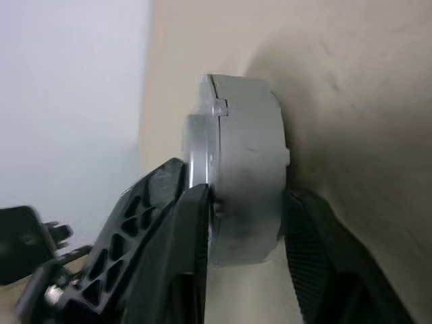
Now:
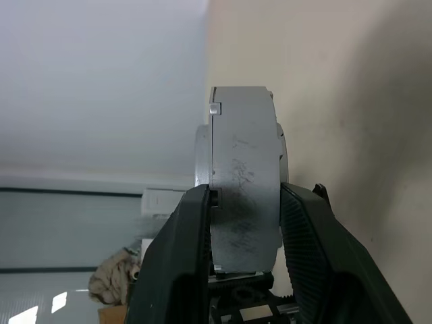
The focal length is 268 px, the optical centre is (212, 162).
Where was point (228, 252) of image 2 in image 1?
moved
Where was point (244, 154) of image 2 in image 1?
moved
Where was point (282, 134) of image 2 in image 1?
moved
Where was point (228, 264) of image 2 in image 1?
moved
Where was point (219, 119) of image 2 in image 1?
moved
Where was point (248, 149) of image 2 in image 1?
moved
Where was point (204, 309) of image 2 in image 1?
on the gripper
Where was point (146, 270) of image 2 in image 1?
on the gripper
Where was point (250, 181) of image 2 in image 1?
moved
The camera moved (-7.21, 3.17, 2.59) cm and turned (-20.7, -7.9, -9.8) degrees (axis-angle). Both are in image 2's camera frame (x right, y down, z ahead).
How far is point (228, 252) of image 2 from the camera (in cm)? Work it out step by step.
Same point in image 1: it moved, so can't triangulate
Depth by eye ≈ 9.8 cm
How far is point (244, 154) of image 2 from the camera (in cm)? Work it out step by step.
Same point in image 1: it moved, so can't triangulate
Depth by eye ≈ 9.2 cm
